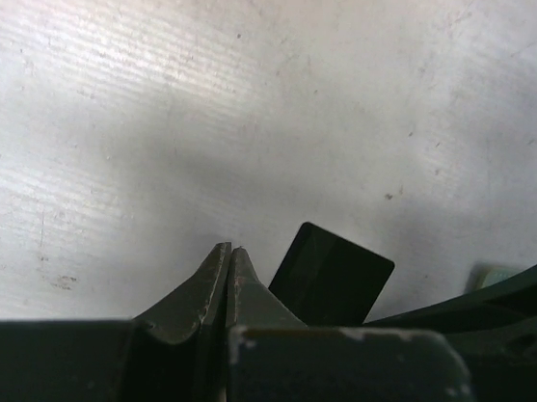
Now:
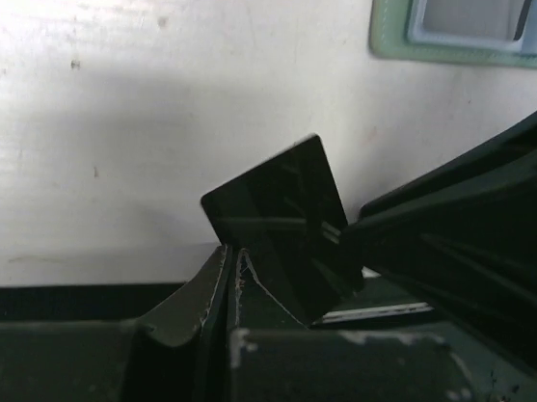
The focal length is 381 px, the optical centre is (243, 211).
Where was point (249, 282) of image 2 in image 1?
on the gripper
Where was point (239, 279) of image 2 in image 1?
on the gripper
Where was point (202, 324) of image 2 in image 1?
on the gripper
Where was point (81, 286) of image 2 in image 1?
out of view
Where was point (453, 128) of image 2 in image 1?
out of view
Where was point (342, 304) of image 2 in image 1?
out of view
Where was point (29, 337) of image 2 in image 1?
on the gripper
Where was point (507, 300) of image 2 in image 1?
out of view
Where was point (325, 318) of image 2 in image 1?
out of view
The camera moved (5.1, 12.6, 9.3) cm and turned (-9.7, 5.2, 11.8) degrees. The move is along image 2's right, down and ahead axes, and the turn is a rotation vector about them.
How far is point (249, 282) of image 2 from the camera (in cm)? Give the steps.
In image 1: it moves with the camera, so can't triangulate
Depth ≈ 10.4 cm
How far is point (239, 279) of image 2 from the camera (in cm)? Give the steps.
In image 1: it moves with the camera, so can't triangulate
Depth ≈ 10.6 cm
